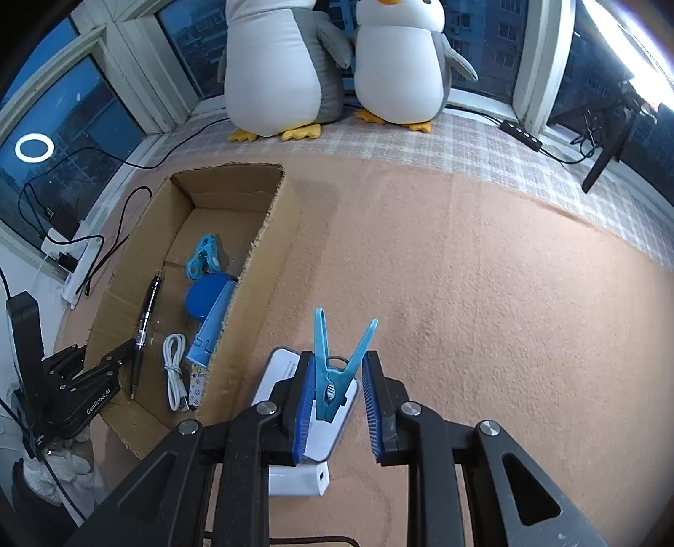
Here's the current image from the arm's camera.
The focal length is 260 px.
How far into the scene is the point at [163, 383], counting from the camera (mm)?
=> Somewhere near 205 mm.
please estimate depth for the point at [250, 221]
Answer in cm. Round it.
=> Close to 26 cm.
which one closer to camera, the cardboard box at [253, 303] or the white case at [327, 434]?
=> The white case is nearer.
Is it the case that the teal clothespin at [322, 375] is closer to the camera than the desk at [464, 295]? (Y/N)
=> Y
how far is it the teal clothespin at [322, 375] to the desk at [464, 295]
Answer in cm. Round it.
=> Around 15 cm, point to point.
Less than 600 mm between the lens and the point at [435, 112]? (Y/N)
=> Y
